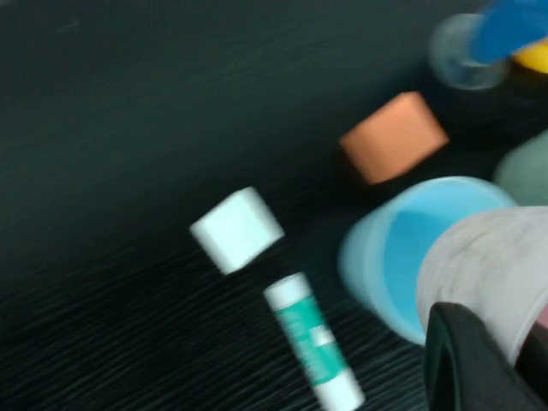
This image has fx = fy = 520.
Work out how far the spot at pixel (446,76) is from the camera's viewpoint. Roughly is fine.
15in
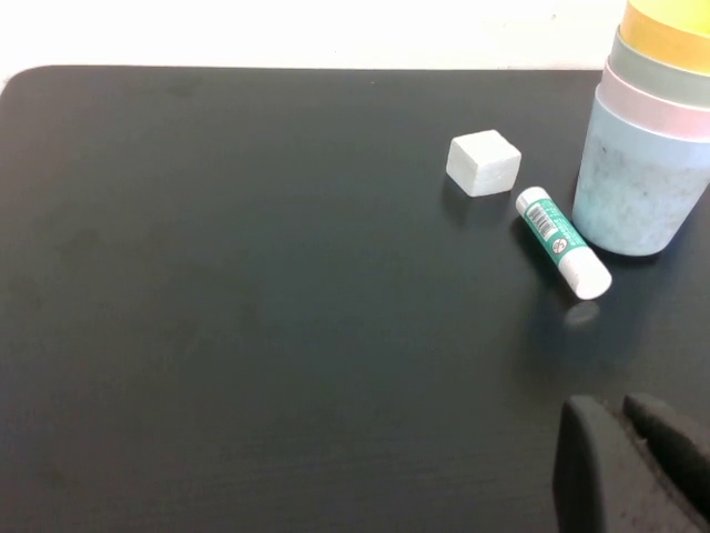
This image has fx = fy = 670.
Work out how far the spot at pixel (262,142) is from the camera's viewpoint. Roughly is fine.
20in
